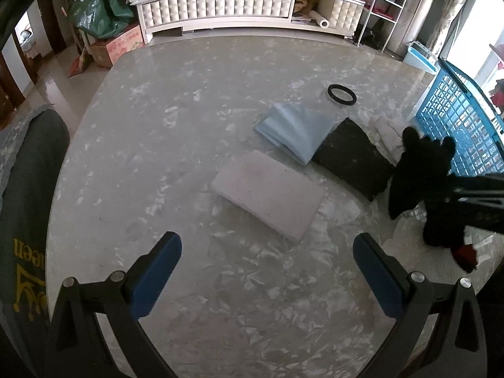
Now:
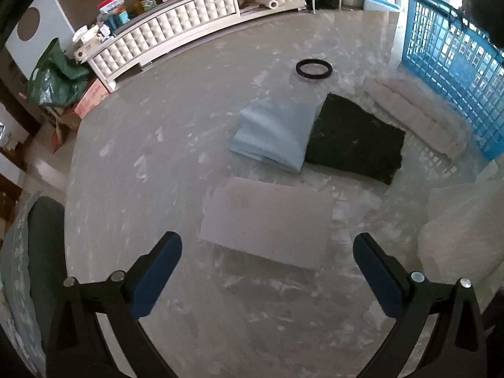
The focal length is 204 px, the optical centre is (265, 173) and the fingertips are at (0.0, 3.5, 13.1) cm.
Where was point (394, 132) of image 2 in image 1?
[387, 165]
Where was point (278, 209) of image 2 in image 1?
[280, 187]
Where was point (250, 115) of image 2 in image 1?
[281, 110]
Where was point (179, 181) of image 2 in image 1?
[202, 138]
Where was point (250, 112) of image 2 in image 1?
[282, 107]
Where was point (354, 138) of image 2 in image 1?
[355, 158]
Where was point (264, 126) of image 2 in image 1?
[290, 122]
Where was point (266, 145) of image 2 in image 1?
[287, 136]
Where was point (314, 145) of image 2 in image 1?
[323, 151]
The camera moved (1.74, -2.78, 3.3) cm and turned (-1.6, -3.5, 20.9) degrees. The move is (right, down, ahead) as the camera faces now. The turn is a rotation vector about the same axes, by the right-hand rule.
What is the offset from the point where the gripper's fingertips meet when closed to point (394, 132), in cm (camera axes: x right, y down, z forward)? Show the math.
Same point in image 1: (387, 165)
Lens distortion: too large to triangulate
Depth ~ 16.7 cm
Right of the camera ~ 12.6 cm
Down from the camera ~ -4.0 cm
Offset = (right, down, depth) - fingertips = (12.6, -4.0, 16.7) - (0.0, 3.5, 13.1) = (12.6, -7.5, 3.6) cm
Is that point where the fingertips would close? no
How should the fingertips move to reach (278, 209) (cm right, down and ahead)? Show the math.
Same point in image 1: (280, 187)
Lens distortion: small
Without the rotation = (280, 187) rotated by (1.6, 3.5, -20.9) degrees = (295, 173)
Shift in y = 173 - 209 = -36 px
Pixels from centre = 173 - 173 = 0 px
Depth = (focal length * move down - pixels from centre * move ahead) / shift = (204 * (-2.78) - 0 * 3.3) / (-36) = (-567.12 - 0) / (-36) = -567.12 / (-36) = 15.8 cm
Right of the camera = (x - centre x) * depth / focal length = (278 - 265) * 15.8 / 204 = 1.0 cm
Down from the camera = (y - centre y) * depth / focal length = (209 - 173) * 15.8 / 204 = 2.8 cm
Offset = (right, down, depth) - fingertips = (1.0, 2.8, 15.8) - (0.0, 3.5, 13.1) = (1.0, -0.7, 2.7) cm
Is that point where the fingertips would close? no
